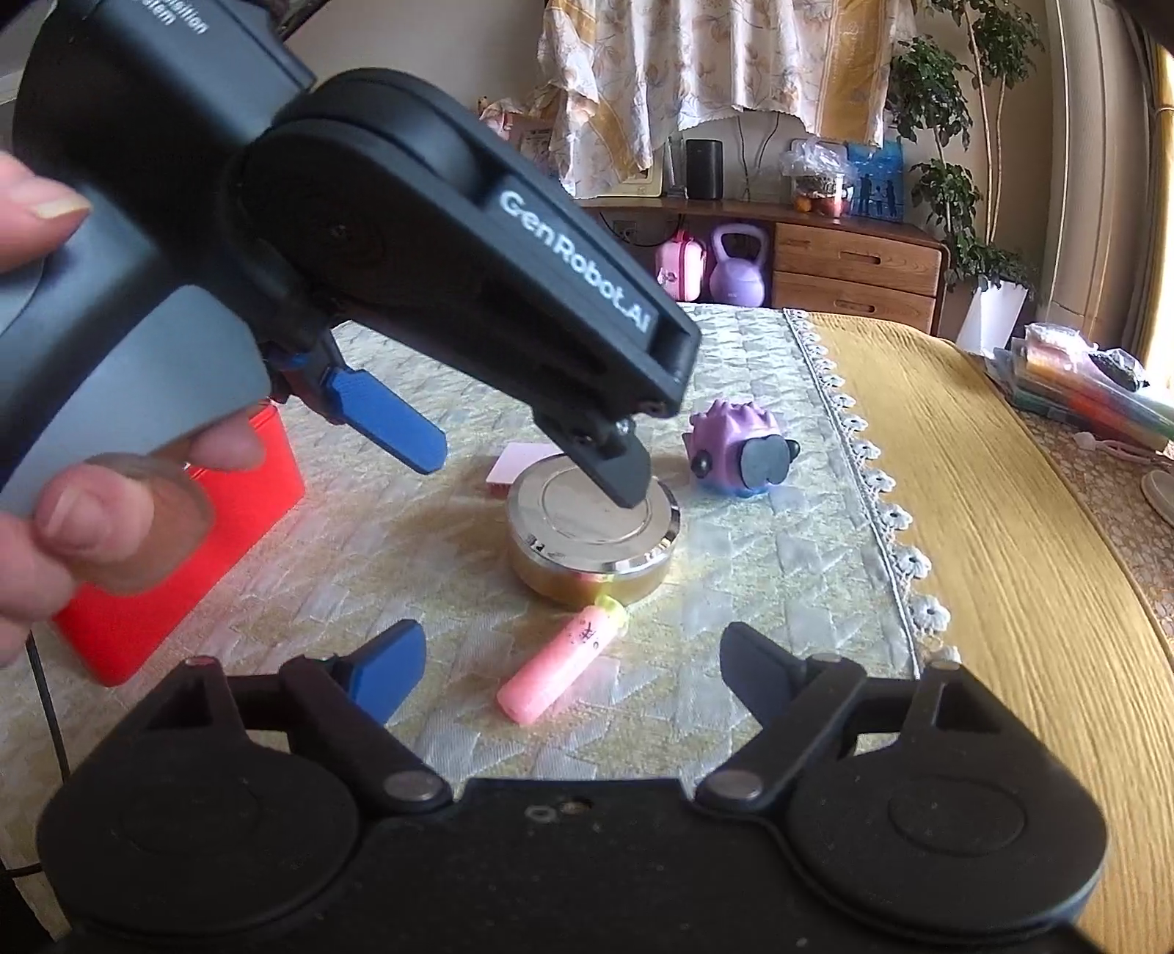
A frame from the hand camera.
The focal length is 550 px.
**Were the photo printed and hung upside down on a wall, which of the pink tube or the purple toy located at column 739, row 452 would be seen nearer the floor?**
the purple toy

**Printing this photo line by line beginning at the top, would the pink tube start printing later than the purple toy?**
yes

